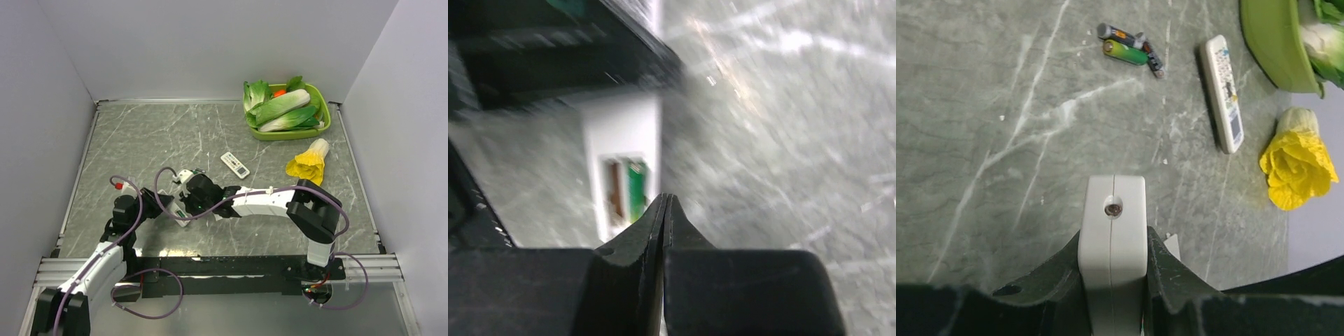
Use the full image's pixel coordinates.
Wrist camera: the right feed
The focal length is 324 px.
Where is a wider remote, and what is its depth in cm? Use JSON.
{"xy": [1222, 92], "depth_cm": 35.7}
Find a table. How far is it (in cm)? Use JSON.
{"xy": [971, 125], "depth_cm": 15.3}
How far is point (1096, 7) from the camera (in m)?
0.22
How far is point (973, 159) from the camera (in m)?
0.15
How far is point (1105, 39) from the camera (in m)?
0.23
